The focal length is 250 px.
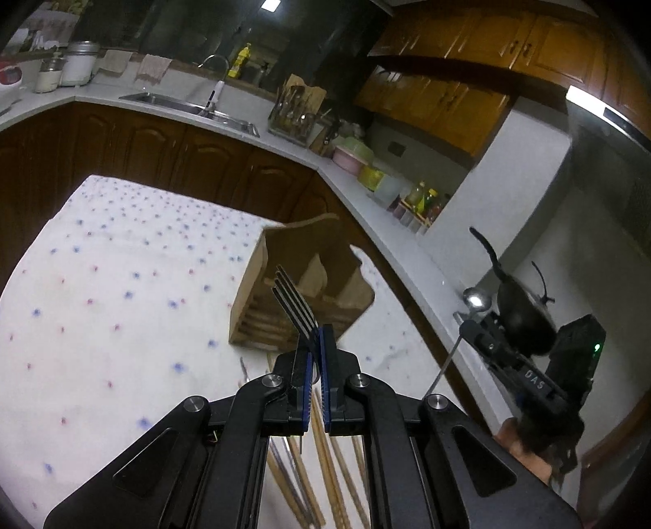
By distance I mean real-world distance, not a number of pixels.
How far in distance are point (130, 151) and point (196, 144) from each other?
35.4cm

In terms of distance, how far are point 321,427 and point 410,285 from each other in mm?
488

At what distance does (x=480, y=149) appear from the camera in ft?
2.654

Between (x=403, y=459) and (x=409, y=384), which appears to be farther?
(x=409, y=384)

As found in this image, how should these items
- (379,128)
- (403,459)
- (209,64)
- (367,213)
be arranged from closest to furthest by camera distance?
(403,459), (367,213), (209,64), (379,128)

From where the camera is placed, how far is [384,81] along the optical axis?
1.377 meters

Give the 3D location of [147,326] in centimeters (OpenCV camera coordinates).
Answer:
(-21.1, 7.3, 24.0)

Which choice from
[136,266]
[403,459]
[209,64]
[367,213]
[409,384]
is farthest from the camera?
[209,64]

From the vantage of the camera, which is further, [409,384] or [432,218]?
[432,218]

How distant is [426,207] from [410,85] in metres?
0.766

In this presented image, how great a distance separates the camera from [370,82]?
1505mm

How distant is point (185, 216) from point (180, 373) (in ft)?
1.069

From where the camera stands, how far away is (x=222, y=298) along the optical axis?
0.347 meters

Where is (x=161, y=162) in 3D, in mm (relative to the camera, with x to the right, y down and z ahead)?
(-785, -500, 966)

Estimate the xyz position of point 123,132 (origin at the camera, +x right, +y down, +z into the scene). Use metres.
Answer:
(-0.938, -0.629, 0.777)

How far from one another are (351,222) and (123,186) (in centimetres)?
76.9

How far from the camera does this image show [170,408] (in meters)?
0.189

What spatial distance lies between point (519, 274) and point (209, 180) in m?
1.517

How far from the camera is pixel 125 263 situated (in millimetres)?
278

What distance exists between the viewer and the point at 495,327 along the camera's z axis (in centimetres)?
61.9

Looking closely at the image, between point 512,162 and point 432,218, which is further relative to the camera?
point 432,218

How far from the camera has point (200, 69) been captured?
3.555 feet

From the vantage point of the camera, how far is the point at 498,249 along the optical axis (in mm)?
742
